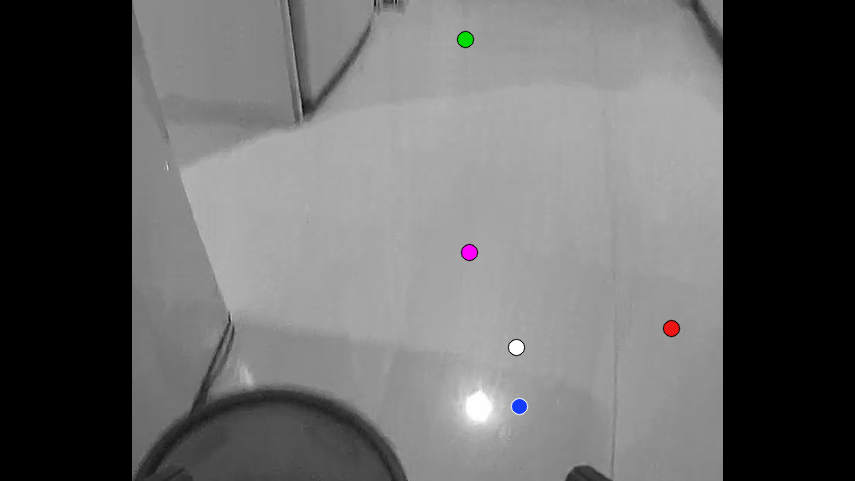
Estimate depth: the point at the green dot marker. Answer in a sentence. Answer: The scene depth at the point at the green dot marker is 62.9 inches.
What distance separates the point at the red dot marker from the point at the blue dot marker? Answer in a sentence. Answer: Measured in 3D, the distance from the point at the red dot marker to the point at the blue dot marker is 12.3 inches.
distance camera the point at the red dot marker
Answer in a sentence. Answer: Measured from the camera, the point at the red dot marker is 34.8 inches away.
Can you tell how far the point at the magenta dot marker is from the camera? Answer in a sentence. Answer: The depth of the point at the magenta dot marker is 38.7 inches.
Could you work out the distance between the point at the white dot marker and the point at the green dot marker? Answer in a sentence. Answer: The vector from the point at the white dot marker to the point at the green dot marker has a length of 41.7 inches.
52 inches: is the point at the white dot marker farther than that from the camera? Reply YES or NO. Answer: NO.
